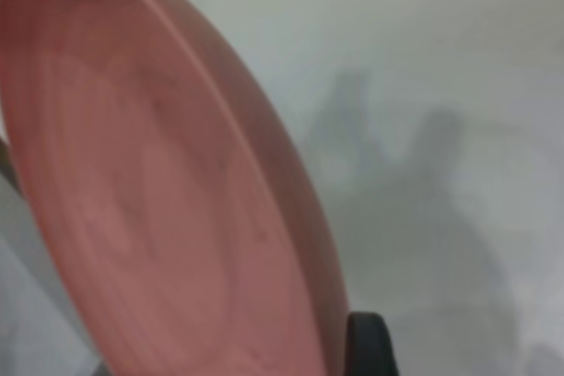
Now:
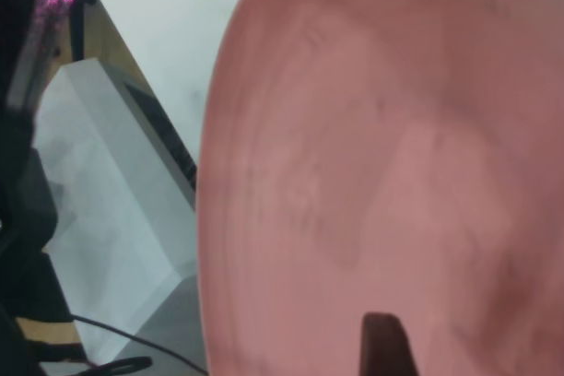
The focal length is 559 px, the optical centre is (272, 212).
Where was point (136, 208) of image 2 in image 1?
[42, 298]
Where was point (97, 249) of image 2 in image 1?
[5, 348]
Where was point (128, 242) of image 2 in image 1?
[37, 334]
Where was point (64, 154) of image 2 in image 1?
out of view
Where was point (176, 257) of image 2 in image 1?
[88, 340]
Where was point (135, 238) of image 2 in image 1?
[44, 328]
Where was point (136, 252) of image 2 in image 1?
[47, 343]
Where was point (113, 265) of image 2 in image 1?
[24, 361]
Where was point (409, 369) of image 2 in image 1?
on the gripper
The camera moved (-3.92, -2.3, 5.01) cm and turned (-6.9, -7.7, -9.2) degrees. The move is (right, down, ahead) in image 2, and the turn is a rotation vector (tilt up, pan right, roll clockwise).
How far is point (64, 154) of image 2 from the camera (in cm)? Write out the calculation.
Match in image 1: out of view, so can't triangulate
Depth: about 135.9 cm
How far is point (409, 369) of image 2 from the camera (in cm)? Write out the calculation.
Match in image 1: it moves with the camera, so can't triangulate
Depth: about 9.9 cm
